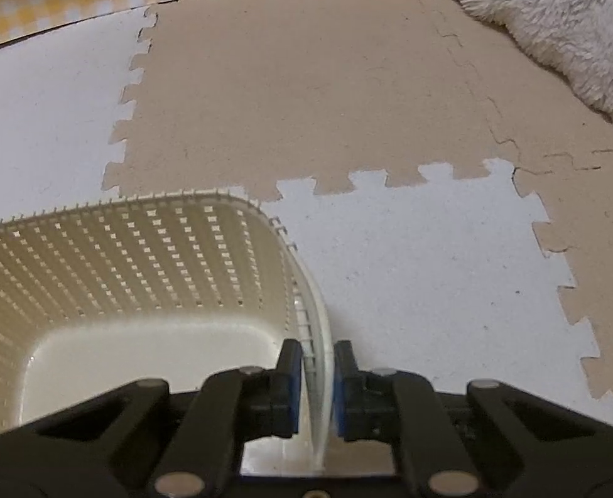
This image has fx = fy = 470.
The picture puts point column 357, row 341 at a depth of 9.7 inches.
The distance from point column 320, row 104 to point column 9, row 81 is 13.4 inches.
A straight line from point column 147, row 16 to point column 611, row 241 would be 18.8 inches long.
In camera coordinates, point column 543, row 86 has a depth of 13.7 inches.
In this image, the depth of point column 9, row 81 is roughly 15.9 inches.
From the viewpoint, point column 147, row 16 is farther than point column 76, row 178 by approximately 4.5 inches.
